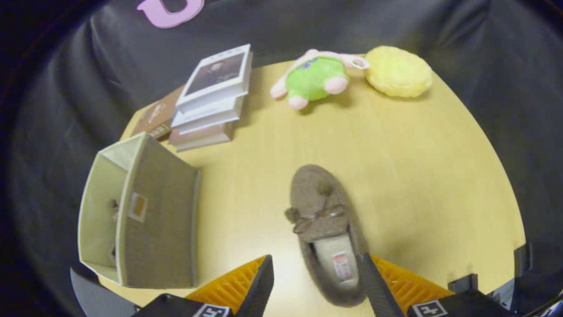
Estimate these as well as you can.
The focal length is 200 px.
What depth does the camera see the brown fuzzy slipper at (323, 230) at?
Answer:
22.2 cm
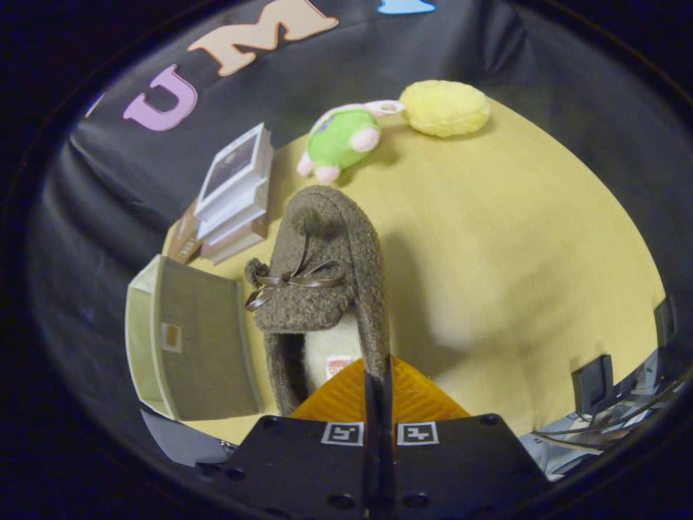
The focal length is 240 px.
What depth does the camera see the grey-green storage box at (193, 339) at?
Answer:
26.4 cm
